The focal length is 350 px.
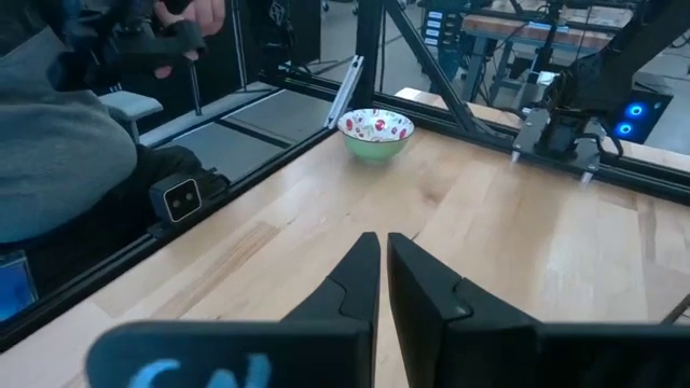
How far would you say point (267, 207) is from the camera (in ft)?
1.653

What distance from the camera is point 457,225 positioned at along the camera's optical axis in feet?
1.638

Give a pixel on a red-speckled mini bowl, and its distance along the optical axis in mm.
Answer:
(375, 128), 675 mm

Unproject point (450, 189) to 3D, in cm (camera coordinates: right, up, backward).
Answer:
(17.4, 1.0, -57.5)

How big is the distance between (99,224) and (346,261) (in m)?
0.476

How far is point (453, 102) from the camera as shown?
71.2 centimetres

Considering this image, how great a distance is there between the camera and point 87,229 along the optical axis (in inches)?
17.13

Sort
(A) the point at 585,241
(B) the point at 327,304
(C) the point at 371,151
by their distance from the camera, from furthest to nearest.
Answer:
(C) the point at 371,151, (A) the point at 585,241, (B) the point at 327,304

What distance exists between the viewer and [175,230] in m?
0.433

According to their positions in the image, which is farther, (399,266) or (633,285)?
(633,285)

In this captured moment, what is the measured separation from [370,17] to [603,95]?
17.22 inches

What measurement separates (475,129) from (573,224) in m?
0.270

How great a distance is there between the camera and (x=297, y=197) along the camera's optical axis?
0.530 meters

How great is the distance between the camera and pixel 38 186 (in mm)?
398

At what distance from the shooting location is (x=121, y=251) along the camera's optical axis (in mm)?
398

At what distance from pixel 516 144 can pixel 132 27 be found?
1.951 feet

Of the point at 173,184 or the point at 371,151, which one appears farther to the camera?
the point at 371,151

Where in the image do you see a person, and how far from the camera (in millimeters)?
(65, 140), 414 millimeters

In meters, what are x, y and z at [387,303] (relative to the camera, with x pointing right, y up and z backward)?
(0.011, -0.027, -0.090)
